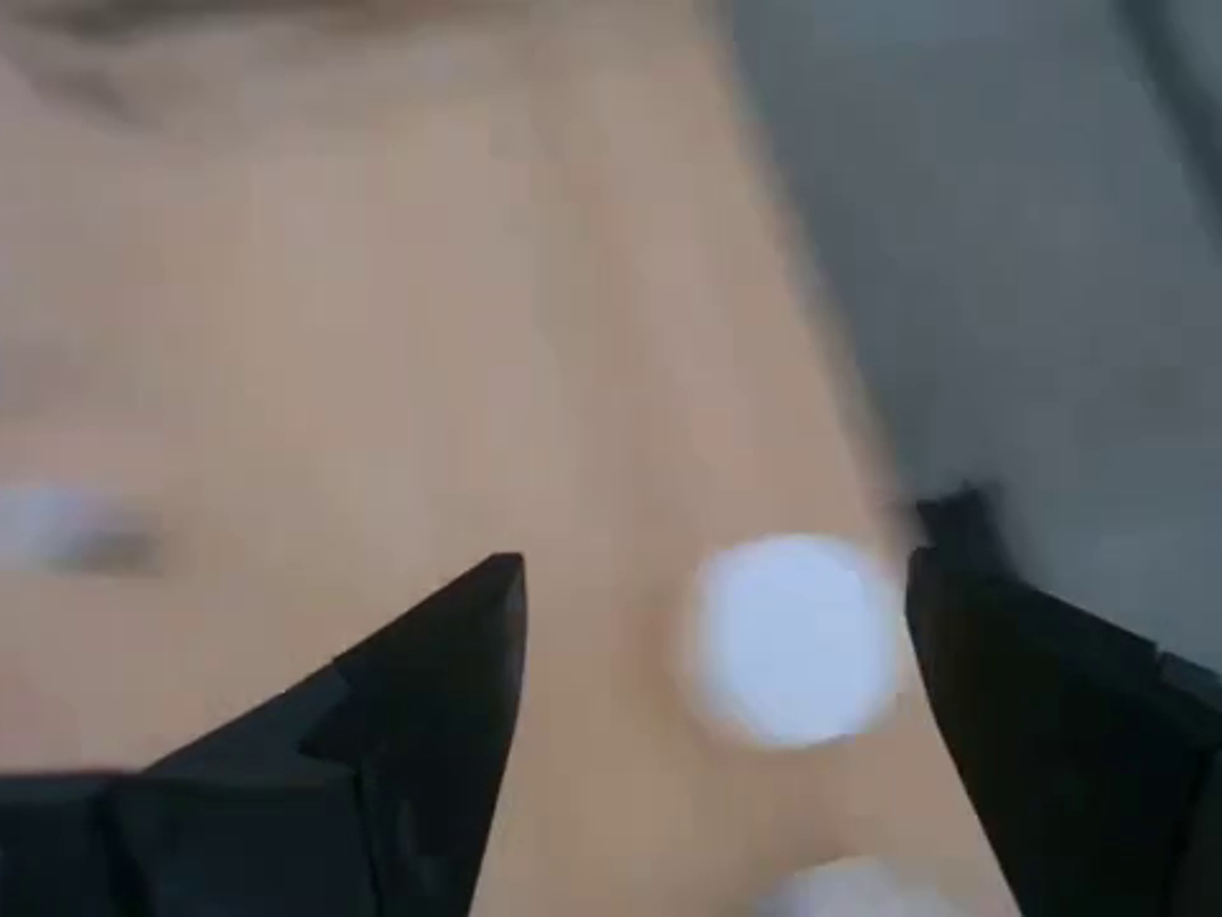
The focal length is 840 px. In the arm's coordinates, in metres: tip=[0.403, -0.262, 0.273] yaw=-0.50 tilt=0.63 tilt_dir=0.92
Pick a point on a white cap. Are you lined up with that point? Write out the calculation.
White cap: pixel (793, 635)
Going straight down, the gripper lands at: (635, 648)
Offset right in the image ≈ 0.027 m
Offset up in the image ≈ 0.000 m
Image right, in the arm's axes = (cos(yaw), sin(yaw)) = (cos(-0.50), sin(-0.50)) = (0.878, -0.479)
Image up, in the arm's axes = (-sin(yaw), cos(yaw)) = (0.479, 0.878)
Move = offset right × image right + offset up × image up = 0.027 × (0.878, -0.479) + 0.000 × (0.479, 0.878) = (0.024, -0.013) m
Goal = tip + move = (0.403, -0.262) + (0.024, -0.013) = (0.427, -0.275) m
Distance to move = √(0.024² + (-0.013)²) = 0.027 m
Lined up (within 0.02 m)? 0.027 ≥ 0.02, so no
